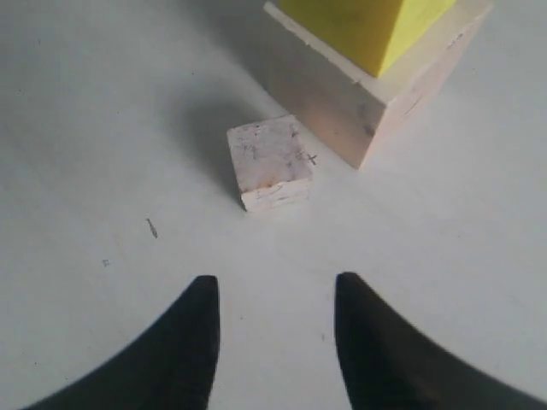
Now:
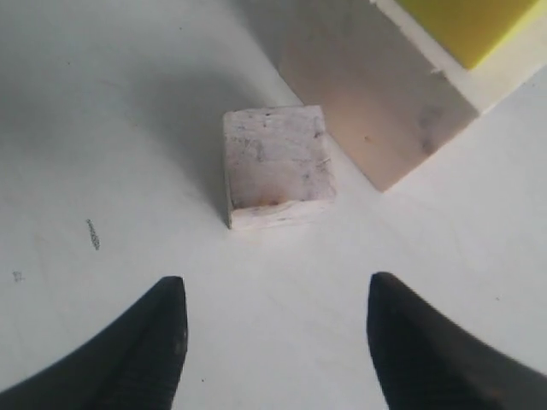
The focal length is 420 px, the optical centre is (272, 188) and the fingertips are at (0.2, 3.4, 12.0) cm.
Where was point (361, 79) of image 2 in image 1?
[318, 91]
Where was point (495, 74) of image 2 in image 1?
[397, 76]
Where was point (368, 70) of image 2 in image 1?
[319, 84]
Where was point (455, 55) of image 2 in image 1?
[365, 69]
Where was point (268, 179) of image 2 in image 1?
[263, 170]
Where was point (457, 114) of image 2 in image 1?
[376, 107]
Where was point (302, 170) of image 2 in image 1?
[285, 160]
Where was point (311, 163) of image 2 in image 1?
[291, 155]
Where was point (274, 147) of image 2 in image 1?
[264, 148]
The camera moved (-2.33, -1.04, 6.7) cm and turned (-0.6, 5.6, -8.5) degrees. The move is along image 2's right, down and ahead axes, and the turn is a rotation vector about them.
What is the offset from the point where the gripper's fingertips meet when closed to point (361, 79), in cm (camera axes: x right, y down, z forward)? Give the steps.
Match in image 1: (318, 91)
Lens distortion: small
With the camera's turn undone = (318, 91) rotated by (0.6, -5.6, 8.5) degrees = (291, 92)
Disparity in x = 291 − 361 = -70 px
Pixels from centre = 291 − 272 = 19 px
Depth = (focal length × move right − pixels from centre × move ahead) / disparity = (420 × (-2.33) − 19 × 6.7) / (-70) = (-978.6 − 127.3) / (-70) = -1105.9 / (-70) = 15.8 cm
Right of the camera = (x − centre x) × depth / focal length = (361 − 272) × 15.8 / 420 = 3.3 cm
Down from the camera = (y − centre y) × depth / focal length = (79 − 188) × 15.8 / 420 = -4.1 cm
From the fingertips = (right, down, depth) − fingertips = (3.3, -4.1, 15.8) − (0.2, 3.4, 12.0) = (3.1, -7.5, 3.8) cm
Between the fingers? no
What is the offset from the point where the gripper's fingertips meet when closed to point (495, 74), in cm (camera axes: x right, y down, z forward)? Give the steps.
Match in image 1: (397, 76)
Lens distortion: small
With the camera's turn undone = (397, 76) rotated by (0.6, -5.6, 8.5) degrees = (369, 90)
Disparity in x = 369 − 495 = -126 px
Pixels from centre = 369 − 272 = 97 px
Depth = (focal length × move right − pixels from centre × move ahead) / disparity = (420 × (-2.33) − 97 × 6.7) / (-126) = (-978.6 − 649.9) / (-126) = -1628.5 / (-126) = 12.9 cm
Right of the camera = (x − centre x) × depth / focal length = (495 − 272) × 12.9 / 420 = 6.8 cm
Down from the camera = (y − centre y) × depth / focal length = (74 − 188) × 12.9 / 420 = -3.5 cm
From the fingertips = (right, down, depth) − fingertips = (6.8, -3.5, 12.9) − (0.2, 3.4, 12.0) = (6.6, -6.9, 0.9) cm
Between the fingers? no
